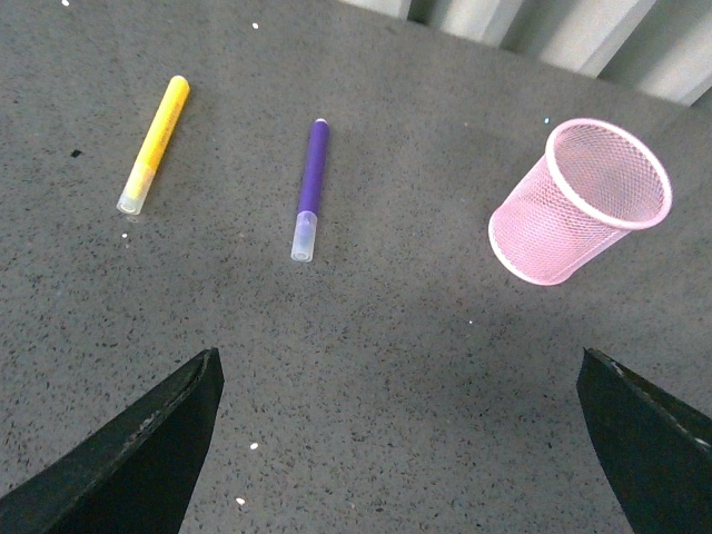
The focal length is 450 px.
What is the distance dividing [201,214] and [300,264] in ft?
0.27

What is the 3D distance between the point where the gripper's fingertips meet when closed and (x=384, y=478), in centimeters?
18.8

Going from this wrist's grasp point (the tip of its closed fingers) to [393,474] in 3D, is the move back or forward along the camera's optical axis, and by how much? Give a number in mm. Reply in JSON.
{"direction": "forward", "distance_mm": 161}

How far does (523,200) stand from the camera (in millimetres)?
318

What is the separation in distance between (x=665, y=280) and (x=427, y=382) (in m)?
0.25

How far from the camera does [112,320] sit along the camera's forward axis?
0.897 feet

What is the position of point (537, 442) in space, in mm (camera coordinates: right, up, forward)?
(120, -111, 290)

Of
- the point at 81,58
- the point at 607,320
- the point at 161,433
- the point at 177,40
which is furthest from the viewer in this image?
the point at 177,40

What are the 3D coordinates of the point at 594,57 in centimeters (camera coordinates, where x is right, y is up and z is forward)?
(26.9, 24.4, 49.5)

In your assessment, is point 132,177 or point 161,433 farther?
point 132,177

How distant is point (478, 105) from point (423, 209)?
161 millimetres

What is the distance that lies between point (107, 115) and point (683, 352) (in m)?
0.50

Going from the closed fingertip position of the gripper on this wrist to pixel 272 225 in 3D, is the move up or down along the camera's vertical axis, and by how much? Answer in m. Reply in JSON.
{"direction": "up", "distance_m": 0.057}

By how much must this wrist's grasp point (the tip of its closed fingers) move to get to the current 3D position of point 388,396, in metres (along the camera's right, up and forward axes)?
(0.012, -0.058, 0.184)

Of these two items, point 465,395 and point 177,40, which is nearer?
point 465,395

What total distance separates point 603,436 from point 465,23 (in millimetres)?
519

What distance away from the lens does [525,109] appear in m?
0.46

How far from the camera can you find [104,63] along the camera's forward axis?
0.38m

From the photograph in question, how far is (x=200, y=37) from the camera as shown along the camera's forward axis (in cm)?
41.8

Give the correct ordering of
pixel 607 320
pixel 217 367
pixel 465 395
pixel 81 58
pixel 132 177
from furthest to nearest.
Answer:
pixel 81 58
pixel 607 320
pixel 132 177
pixel 465 395
pixel 217 367

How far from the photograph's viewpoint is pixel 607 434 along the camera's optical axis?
90 millimetres

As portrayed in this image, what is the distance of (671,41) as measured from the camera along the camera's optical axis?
0.49 metres

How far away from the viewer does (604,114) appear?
48.7 centimetres

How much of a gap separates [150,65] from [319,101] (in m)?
0.15

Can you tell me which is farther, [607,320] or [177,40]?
[177,40]

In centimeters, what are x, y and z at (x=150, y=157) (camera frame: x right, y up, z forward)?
(-15.3, 8.7, 32.9)

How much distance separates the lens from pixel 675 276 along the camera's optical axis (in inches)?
15.30
